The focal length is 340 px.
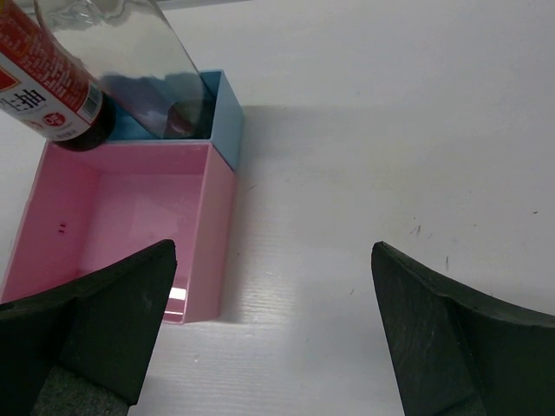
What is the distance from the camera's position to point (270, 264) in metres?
0.323

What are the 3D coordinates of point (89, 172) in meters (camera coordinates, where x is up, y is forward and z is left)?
(0.035, 0.364, 0.211)

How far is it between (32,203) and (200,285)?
17.3 cm

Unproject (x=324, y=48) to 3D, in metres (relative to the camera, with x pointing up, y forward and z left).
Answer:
(0.181, 0.388, -0.045)

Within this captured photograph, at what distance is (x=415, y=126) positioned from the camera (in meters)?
0.340

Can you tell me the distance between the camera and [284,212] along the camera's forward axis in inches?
13.24

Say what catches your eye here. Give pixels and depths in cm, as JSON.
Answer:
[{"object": "white desk", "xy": [390, 130], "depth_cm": 34.4}, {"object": "blue tray", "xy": [224, 104], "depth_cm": 31.4}, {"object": "glossy pink tray", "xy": [130, 217], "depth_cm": 36.1}]

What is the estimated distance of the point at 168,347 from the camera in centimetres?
31.6

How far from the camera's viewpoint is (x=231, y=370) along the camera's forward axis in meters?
0.301

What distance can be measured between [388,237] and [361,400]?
0.140 metres

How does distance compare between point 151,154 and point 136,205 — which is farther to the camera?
point 136,205

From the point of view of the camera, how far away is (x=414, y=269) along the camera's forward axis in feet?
0.351

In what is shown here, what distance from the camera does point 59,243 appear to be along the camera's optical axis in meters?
0.330

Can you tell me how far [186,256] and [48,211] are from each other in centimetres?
13.5

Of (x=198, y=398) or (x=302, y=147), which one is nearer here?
(x=198, y=398)

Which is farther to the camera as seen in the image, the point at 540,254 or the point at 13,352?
the point at 540,254

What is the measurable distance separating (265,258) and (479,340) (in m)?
0.268

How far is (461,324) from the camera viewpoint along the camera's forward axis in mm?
72
